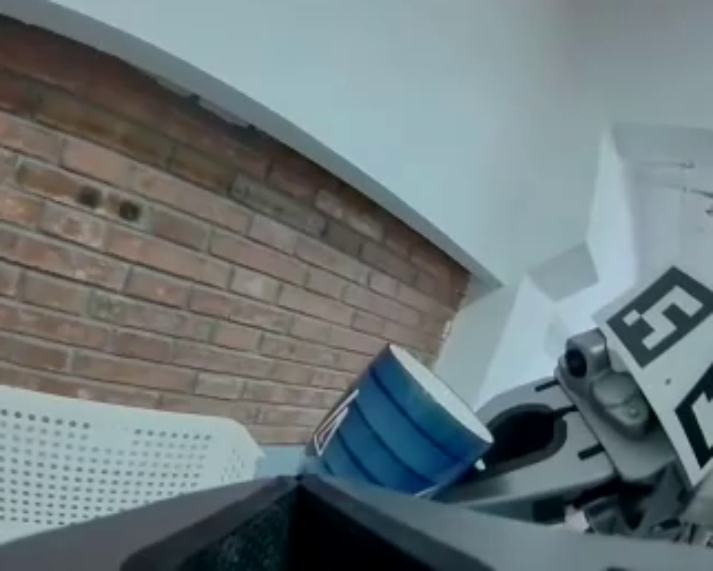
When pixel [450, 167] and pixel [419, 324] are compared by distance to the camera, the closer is pixel [450, 167].
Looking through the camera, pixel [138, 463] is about 32.8 cm away.
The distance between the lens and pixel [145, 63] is 40.2 cm.
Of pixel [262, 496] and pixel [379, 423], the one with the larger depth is pixel [379, 423].
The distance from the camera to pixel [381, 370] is 15.7 cm.
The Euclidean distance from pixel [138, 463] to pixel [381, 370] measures 37.9 cm.
